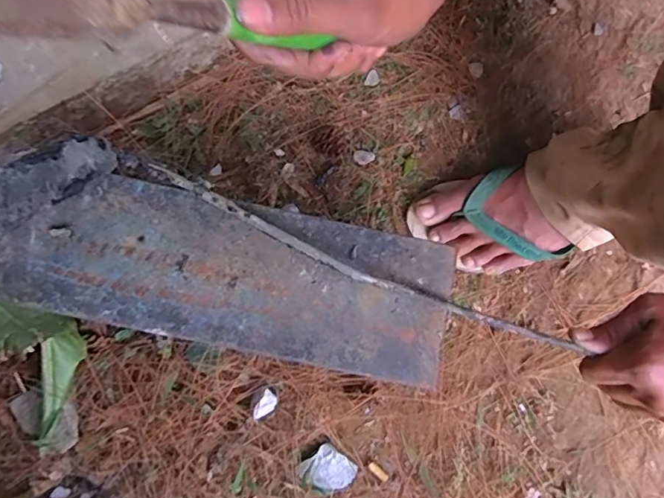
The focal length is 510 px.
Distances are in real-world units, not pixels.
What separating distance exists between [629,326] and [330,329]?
0.213 m

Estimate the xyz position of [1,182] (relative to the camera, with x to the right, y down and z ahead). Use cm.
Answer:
(-16.2, -3.4, 26.5)

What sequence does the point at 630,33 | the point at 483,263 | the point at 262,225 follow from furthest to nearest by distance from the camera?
the point at 630,33, the point at 483,263, the point at 262,225

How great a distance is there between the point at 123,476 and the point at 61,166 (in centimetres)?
34.7

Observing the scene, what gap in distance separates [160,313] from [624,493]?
482 mm

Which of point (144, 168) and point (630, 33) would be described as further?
point (630, 33)

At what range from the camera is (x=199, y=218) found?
367 mm

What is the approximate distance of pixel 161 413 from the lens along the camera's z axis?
0.520 meters

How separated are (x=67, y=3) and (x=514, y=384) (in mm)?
501

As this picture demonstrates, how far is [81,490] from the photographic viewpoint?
20.76 inches

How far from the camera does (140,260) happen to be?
1.192 feet

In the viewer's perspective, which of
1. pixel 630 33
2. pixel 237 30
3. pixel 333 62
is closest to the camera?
pixel 237 30

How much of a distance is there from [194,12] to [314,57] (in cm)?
8.0

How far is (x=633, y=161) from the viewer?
33.1 cm

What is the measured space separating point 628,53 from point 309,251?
50.1 centimetres

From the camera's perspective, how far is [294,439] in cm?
52.4

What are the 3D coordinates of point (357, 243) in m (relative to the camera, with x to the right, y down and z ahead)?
(0.019, -0.005, 0.360)

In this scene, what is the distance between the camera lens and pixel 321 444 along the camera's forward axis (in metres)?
0.523

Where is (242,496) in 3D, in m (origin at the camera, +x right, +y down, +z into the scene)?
(-0.084, 0.237, 0.519)

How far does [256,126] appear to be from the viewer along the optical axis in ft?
1.885

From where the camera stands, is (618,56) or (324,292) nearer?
(324,292)

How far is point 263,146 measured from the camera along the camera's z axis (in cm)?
57.4

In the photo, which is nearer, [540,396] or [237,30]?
[237,30]
